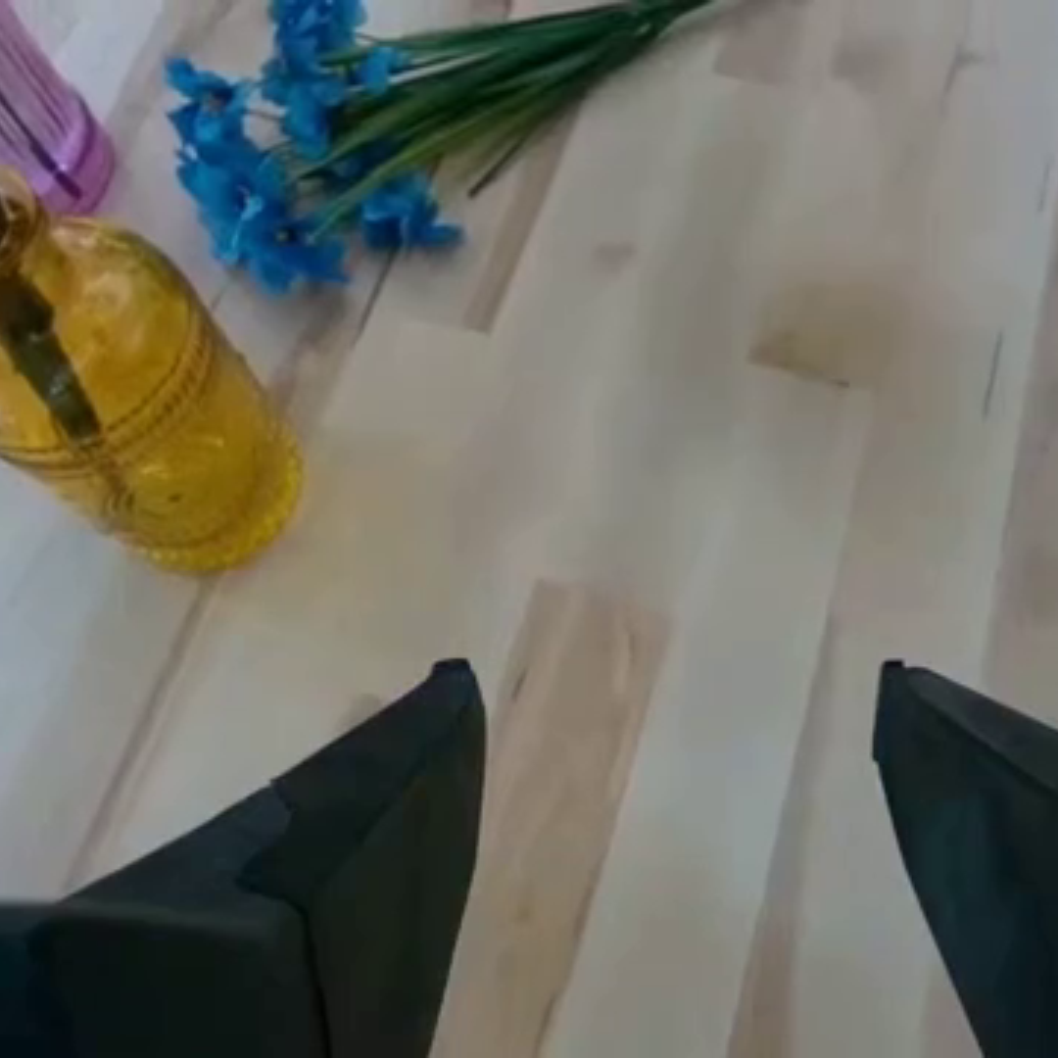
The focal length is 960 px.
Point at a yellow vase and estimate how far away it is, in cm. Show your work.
Position in the image: (92, 377)
Edge pixels: (1, 457), (182, 277)
Apparent span = √((182 - 1)² + (457 - 277)²) = 255 px
Real span ≈ 6.2 cm
Depth = focal length × real span / apparent span = 960 × 6.2 / 255 = 23.3 cm
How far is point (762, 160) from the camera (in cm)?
34.9
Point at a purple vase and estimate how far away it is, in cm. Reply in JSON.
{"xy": [39, 130], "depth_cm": 33.4}
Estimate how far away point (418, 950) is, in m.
0.082
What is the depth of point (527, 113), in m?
0.362
